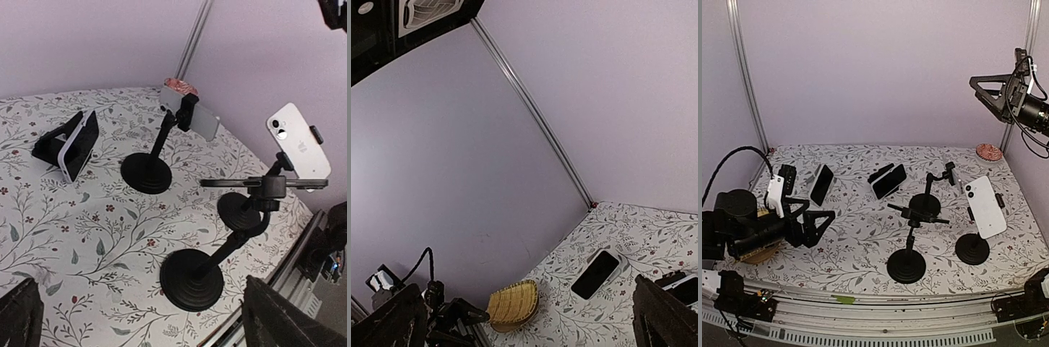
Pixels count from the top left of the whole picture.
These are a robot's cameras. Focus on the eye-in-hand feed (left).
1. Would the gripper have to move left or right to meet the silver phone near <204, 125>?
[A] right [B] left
A
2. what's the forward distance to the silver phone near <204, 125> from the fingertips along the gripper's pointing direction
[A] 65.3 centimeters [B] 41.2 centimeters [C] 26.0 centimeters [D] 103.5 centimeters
B
